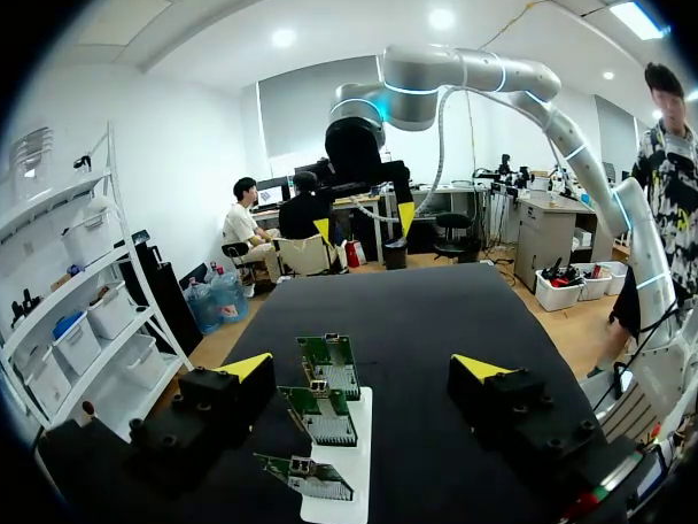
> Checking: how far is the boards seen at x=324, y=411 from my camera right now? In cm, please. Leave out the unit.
21
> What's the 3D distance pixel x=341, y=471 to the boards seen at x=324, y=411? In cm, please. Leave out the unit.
12
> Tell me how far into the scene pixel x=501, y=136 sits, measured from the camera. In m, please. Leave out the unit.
2.30
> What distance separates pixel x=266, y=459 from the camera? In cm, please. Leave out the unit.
14
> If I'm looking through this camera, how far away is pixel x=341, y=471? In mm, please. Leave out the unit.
221
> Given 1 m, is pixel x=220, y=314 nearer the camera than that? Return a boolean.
False
